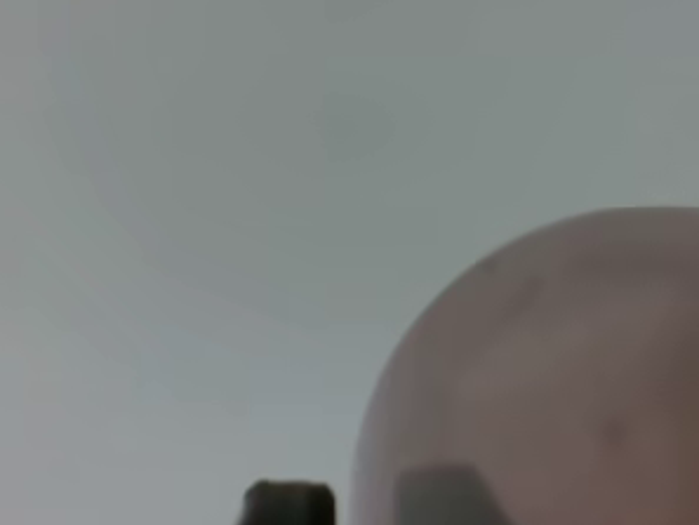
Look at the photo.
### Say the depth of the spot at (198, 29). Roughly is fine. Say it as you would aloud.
ten inches

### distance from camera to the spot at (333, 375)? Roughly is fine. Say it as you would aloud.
eleven inches

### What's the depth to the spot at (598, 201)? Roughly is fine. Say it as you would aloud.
ten inches

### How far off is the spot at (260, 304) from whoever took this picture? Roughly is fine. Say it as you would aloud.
ten inches

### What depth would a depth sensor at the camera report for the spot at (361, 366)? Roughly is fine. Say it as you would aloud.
eleven inches

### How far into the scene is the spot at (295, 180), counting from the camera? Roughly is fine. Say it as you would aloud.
ten inches

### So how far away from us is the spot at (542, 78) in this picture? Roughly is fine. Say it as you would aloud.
ten inches

